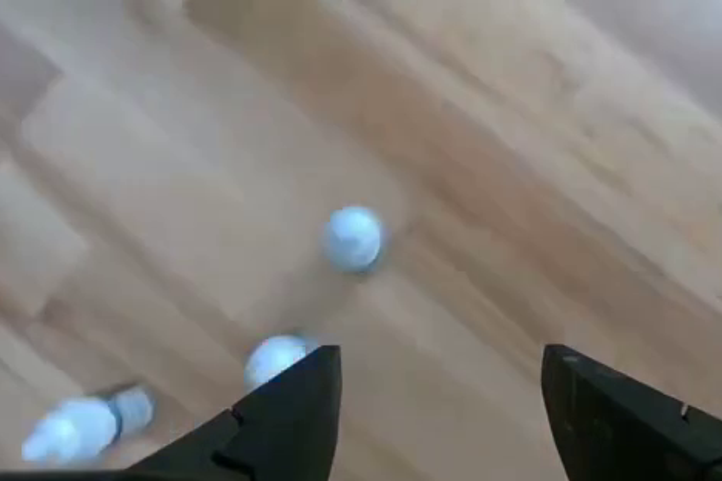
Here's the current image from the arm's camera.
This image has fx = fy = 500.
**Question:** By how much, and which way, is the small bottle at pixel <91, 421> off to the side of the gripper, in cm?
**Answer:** Something like 10.0 centimetres left.

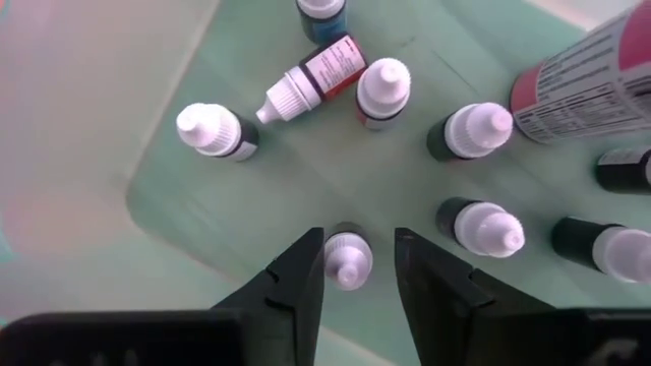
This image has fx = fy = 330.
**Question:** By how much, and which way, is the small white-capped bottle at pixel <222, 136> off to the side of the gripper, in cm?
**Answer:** Something like 4.7 centimetres left.

